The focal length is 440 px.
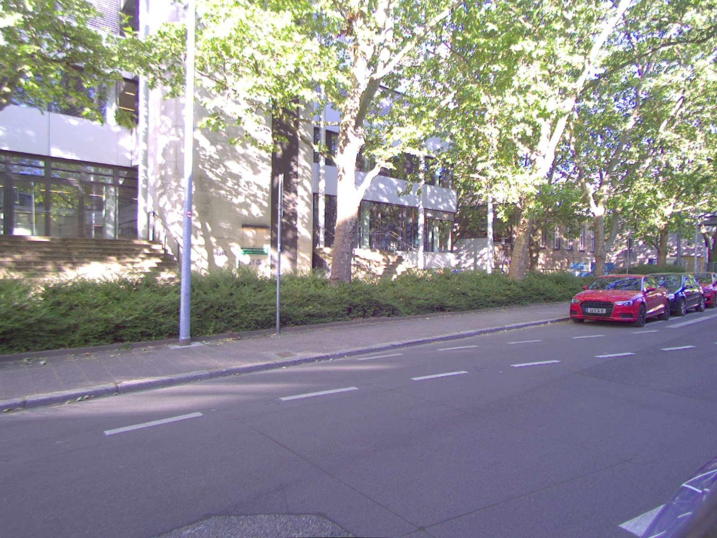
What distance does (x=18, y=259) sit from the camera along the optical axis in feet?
39.3

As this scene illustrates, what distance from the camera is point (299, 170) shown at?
19317 millimetres

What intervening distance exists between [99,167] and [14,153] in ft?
12.8

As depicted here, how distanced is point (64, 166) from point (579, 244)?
180 ft

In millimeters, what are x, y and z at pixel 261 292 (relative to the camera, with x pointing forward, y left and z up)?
(9900, 2193, -496)

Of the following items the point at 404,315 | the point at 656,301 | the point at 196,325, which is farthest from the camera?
the point at 656,301

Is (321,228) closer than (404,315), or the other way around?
(404,315)

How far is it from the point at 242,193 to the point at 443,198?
19.9 meters

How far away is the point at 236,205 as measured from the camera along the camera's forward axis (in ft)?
56.9

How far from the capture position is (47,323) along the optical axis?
6.88 m

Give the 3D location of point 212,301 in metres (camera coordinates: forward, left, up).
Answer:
(9.06, 3.01, -0.65)

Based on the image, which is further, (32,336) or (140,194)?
(140,194)

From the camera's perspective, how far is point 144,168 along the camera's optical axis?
52.0ft

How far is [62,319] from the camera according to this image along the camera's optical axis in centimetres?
707

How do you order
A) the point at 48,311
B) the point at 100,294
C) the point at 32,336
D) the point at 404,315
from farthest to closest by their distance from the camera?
1. the point at 404,315
2. the point at 100,294
3. the point at 48,311
4. the point at 32,336

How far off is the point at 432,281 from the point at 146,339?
9.70 meters

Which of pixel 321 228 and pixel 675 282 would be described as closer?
pixel 675 282

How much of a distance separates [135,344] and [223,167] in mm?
10792

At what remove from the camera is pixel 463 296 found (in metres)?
14.3

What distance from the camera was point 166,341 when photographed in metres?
7.81

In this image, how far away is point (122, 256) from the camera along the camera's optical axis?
46.2 ft

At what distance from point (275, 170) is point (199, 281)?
9550mm

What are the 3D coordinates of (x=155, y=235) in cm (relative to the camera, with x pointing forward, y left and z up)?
(1661, 775, 123)
